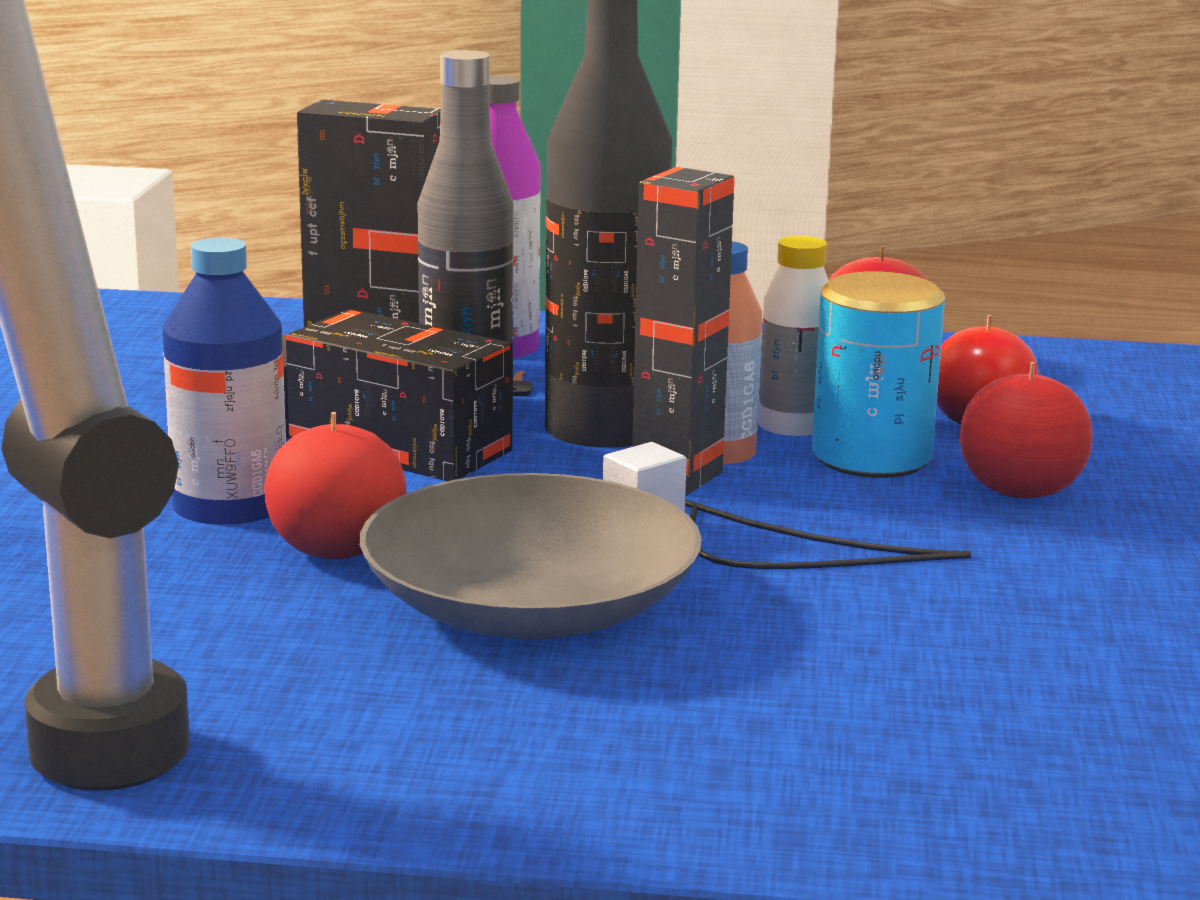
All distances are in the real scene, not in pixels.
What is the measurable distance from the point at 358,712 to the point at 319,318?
49.2 centimetres

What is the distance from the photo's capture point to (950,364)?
1365 mm

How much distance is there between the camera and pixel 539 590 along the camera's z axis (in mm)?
1138

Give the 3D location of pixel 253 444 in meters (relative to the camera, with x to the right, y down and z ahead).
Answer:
(-0.194, -0.003, 1.212)

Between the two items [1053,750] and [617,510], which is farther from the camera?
[617,510]

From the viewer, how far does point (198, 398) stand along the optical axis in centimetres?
119.7

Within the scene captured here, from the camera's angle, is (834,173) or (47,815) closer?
(47,815)

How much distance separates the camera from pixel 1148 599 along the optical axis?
1.150m

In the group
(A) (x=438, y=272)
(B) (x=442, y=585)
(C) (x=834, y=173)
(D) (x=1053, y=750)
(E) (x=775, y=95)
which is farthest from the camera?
(C) (x=834, y=173)

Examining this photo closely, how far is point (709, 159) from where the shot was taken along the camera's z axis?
10.610 ft

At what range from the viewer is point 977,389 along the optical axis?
1.355 metres

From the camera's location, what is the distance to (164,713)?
3.100 ft

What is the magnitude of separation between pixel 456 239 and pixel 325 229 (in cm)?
13.5

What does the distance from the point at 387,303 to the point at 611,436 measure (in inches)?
7.67

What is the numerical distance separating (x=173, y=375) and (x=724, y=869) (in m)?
0.473

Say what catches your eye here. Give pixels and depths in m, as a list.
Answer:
- bowl [530, 553]: 1.177 m
- bottle [466, 212]: 1.328 m

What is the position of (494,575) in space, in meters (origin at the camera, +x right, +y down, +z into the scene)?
(-0.056, 0.067, 1.155)

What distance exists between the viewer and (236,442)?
1207 millimetres
